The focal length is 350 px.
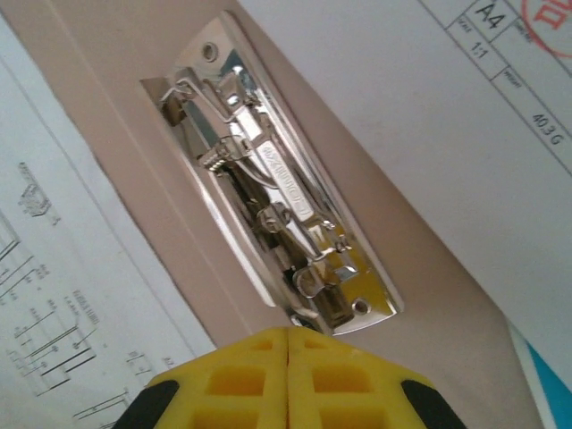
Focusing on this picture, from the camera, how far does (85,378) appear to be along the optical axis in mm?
168

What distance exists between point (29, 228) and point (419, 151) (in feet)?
0.539

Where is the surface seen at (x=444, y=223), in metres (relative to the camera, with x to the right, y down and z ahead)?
(0.041, 0.003, 0.093)

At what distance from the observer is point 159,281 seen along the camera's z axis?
134 mm

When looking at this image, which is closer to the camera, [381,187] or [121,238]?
[381,187]

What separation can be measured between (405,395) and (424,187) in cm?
5.2

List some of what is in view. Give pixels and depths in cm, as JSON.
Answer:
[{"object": "teal sheet", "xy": [547, 380], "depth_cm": 9.3}, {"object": "metal fastener", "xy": [278, 188], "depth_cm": 10.4}]

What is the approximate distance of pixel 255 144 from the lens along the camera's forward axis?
10.3cm

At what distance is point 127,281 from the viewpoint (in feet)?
0.460

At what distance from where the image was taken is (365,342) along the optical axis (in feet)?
0.360

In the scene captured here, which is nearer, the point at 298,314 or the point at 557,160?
the point at 557,160

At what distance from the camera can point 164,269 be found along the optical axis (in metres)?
0.131

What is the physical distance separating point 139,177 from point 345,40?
0.270ft

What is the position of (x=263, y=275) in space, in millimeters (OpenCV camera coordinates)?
(-8, 20, 110)

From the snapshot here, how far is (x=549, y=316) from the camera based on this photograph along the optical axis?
9.0 cm

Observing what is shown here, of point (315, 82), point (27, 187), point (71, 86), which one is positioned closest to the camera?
point (315, 82)

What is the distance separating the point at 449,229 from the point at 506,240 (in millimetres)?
14

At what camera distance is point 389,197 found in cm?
9.6
